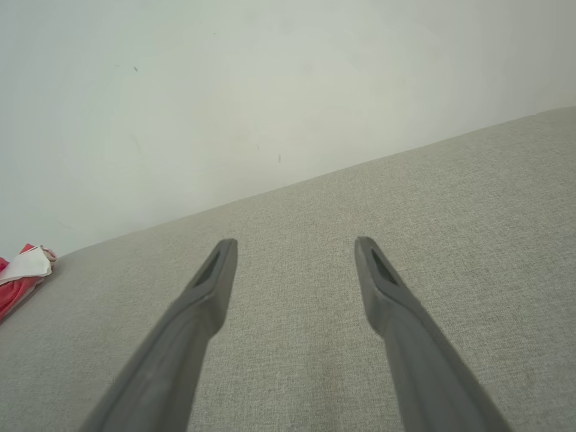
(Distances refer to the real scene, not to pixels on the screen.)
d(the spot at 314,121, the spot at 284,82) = 8.6 cm
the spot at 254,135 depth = 59.6 cm
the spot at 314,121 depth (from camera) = 56.9 cm
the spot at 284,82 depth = 54.5 cm
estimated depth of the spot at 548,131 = 33.1 cm
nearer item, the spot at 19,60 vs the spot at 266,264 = the spot at 266,264
